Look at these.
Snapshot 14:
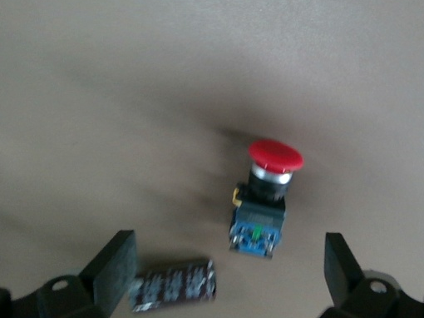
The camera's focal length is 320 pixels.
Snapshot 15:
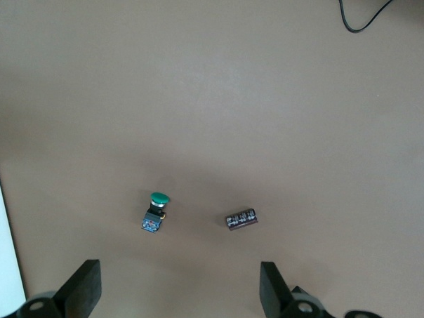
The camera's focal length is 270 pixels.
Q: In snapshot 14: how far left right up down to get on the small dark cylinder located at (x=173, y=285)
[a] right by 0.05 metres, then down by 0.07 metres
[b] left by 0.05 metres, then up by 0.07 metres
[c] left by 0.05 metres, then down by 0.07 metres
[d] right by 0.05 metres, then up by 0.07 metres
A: [c]
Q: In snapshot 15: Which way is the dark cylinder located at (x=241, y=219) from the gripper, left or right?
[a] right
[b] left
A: [a]
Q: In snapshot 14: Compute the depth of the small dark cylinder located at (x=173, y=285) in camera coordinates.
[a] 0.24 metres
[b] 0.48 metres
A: [a]
